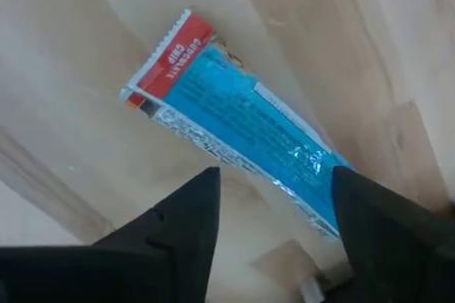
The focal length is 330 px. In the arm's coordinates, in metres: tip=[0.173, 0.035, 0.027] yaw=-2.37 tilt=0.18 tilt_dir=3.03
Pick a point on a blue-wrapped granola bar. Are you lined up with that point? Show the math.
Blue-wrapped granola bar: at (236, 122)
Going straight down, the gripper lands at: (265, 136)
Error right in the picture ≈ -0.011 m
Error up in the picture ≈ 0.007 m
Picture right, in the arm's axes = (cos(yaw), sin(yaw)) = (cos(-2.37), sin(-2.37)) = (-0.717, -0.697)
Picture up, in the arm's axes = (-sin(yaw), cos(yaw)) = (0.697, -0.717)
Move = error right × picture right + error up × picture up = -0.011 × (-0.717, -0.697) + 0.007 × (0.697, -0.717) = (0.013, 0.003) m
New position = tip + move = (0.173, 0.035) + (0.013, 0.003) = (0.186, 0.038) m
Length of the move = √(0.013² + 0.003²) = 0.013 m
Lined up (within 0.02 m)? 0.013 < 0.02, so yes
